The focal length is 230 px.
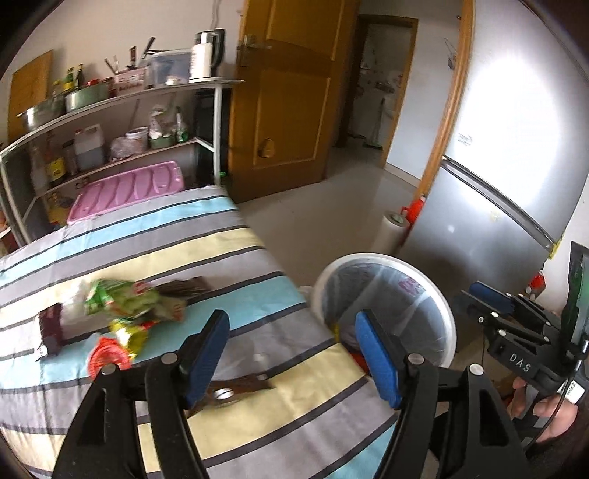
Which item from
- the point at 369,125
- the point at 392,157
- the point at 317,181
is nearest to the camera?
the point at 317,181

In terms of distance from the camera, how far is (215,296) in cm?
23.3

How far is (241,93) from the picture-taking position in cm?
89.3

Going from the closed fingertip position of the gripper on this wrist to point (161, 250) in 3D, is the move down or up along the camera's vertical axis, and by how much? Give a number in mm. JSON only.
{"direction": "up", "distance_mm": 38}

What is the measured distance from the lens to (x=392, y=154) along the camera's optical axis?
7.251ft

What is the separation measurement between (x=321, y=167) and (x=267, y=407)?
1.670 metres

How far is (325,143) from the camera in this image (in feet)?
4.874

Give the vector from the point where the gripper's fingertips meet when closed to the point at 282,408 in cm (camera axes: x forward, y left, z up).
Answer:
(2.6, 0.7, -9.4)

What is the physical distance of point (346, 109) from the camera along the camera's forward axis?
2.439 metres

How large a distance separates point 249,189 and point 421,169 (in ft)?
6.187

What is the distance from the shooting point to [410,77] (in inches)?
62.59

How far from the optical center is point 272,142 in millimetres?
1208

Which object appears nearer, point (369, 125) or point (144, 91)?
point (144, 91)

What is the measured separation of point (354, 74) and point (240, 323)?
3.157 metres

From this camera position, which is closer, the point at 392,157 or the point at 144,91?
the point at 144,91

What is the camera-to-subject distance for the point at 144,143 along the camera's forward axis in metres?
0.882

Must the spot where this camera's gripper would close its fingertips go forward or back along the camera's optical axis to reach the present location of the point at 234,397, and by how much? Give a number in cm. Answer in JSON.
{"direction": "forward", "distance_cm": 2.1}

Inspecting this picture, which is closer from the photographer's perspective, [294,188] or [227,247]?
[227,247]

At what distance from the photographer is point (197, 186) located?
1315 mm

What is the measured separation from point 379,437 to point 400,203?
6.210 ft

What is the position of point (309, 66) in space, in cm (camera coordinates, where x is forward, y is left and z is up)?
(98.4, -10.3, 108.1)

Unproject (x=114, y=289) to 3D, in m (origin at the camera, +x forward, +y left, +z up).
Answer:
(0.145, 0.148, -0.030)

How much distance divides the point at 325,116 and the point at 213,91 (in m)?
0.743

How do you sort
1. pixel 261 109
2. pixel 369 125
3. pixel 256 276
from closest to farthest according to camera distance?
pixel 256 276 → pixel 261 109 → pixel 369 125

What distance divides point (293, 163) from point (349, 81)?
1.888 m

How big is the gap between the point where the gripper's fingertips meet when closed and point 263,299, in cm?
11.4

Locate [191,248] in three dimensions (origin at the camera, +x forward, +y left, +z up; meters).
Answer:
(0.281, 0.132, 0.007)
